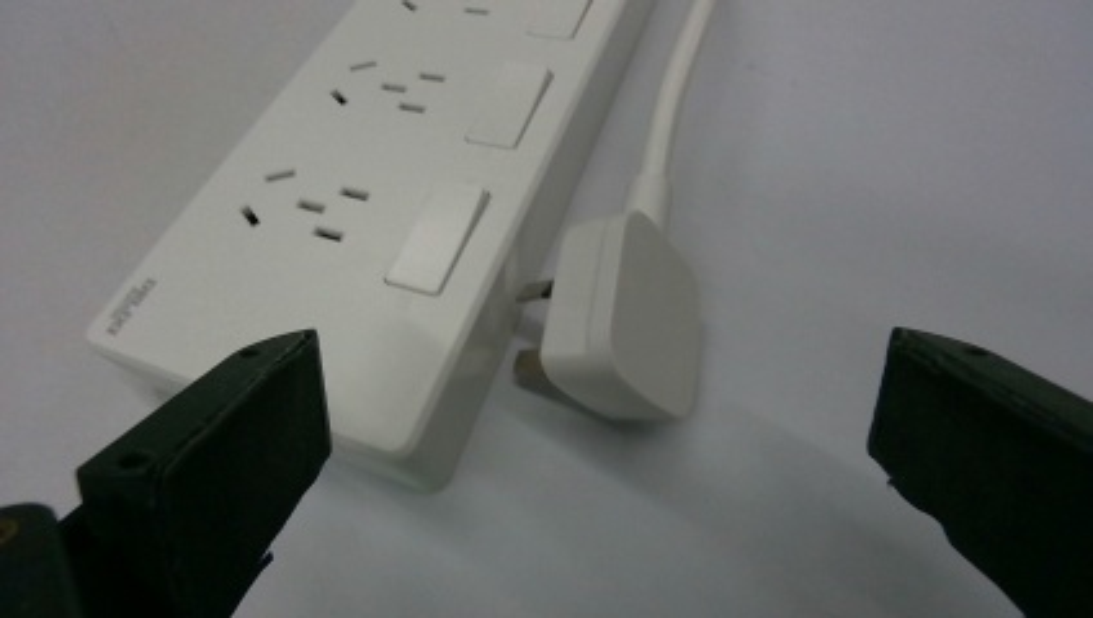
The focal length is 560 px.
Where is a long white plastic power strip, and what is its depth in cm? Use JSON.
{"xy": [367, 230], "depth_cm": 13.0}
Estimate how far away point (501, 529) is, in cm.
11.7
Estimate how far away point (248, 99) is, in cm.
20.3
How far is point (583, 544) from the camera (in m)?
0.114
